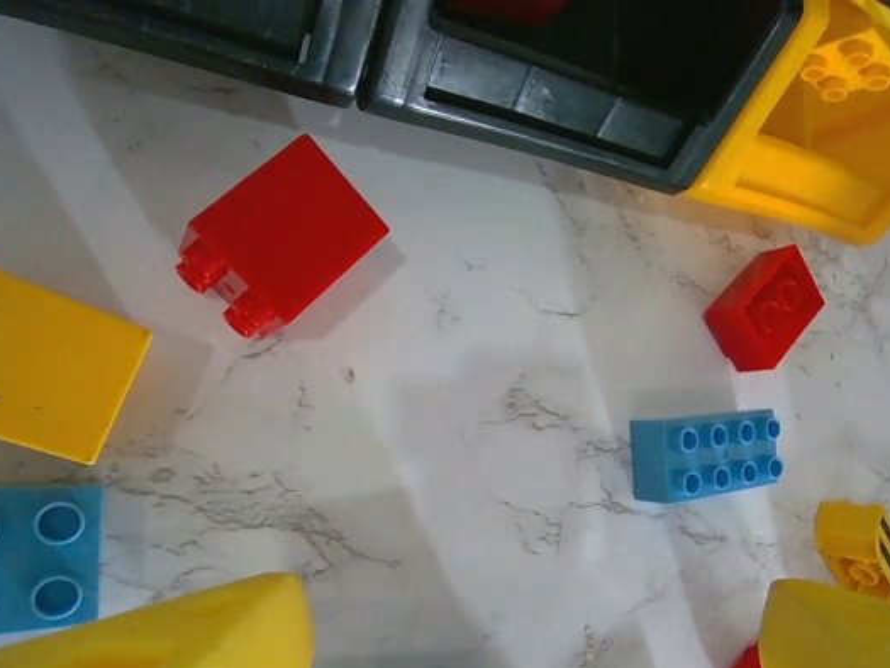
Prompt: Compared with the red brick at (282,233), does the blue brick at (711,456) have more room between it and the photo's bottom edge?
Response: no

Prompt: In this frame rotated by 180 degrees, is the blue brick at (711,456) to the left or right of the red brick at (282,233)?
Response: left

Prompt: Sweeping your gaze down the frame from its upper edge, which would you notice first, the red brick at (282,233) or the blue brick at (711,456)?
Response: the red brick

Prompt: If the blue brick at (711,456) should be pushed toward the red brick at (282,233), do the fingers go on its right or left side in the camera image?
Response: right

